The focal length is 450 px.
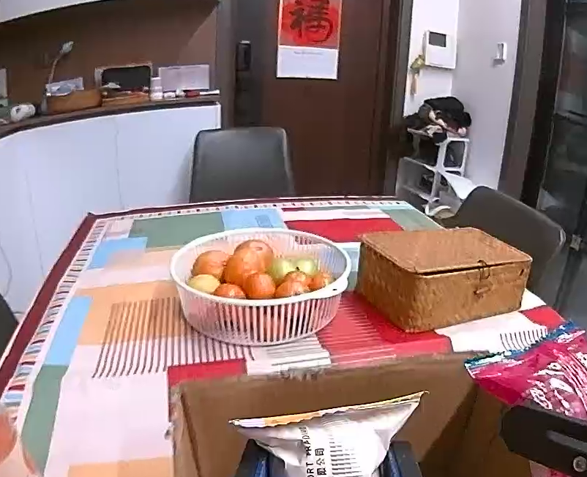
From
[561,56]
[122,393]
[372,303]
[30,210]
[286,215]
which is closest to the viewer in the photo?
[122,393]

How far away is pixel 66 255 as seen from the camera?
867 mm

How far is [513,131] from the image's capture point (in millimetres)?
1830

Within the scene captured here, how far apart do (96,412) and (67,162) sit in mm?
1653

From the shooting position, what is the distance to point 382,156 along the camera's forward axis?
251.3 centimetres

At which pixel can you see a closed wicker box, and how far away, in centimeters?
(443, 278), 58.4 centimeters

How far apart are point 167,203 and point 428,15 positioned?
1671 mm

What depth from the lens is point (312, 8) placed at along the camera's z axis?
224.0cm

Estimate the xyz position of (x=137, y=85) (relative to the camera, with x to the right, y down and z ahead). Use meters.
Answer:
(-0.726, -0.743, 1.953)

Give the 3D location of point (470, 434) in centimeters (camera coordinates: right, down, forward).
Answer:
(14.6, 15.6, 32.3)

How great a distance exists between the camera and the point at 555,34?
1.587 meters

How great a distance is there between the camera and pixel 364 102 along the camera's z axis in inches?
98.16

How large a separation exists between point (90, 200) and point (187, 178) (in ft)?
1.477

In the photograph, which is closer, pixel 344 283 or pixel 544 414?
pixel 544 414

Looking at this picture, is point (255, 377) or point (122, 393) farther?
point (122, 393)

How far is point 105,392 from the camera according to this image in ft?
1.534

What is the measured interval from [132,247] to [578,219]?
1.655m

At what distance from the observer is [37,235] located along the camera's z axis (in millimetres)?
1854
